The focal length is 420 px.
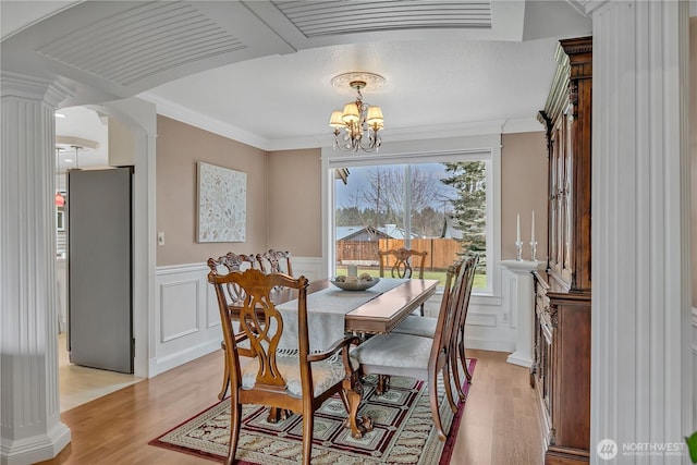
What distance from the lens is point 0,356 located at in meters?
2.28

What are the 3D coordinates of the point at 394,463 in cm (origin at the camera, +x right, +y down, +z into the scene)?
(25, 123, 223)

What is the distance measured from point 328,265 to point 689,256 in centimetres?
420

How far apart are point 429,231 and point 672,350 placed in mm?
3758

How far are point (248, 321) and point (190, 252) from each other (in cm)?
143

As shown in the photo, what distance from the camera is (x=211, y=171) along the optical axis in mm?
4387

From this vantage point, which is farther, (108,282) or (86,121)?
(86,121)

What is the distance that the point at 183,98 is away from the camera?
3705 mm

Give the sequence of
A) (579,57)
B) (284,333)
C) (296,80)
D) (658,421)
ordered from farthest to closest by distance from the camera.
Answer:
(296,80) → (284,333) → (579,57) → (658,421)

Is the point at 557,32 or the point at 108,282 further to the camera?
the point at 108,282

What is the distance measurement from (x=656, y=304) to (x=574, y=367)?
998 millimetres

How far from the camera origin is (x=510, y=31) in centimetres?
170

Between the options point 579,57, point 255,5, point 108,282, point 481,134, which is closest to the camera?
point 255,5

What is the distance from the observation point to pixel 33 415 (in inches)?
90.3

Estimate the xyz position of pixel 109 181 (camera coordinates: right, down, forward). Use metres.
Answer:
(-2.18, -0.47, 3.83)

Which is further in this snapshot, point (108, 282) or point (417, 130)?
point (417, 130)

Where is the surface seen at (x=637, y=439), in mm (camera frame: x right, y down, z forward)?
(825, 590, 1195)

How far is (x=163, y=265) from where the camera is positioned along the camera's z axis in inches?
150

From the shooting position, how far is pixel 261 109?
402 centimetres

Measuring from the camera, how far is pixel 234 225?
477cm

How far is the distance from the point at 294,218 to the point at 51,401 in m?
3.35

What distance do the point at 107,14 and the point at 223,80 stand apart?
1.51 m

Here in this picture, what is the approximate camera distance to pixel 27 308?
2297 millimetres
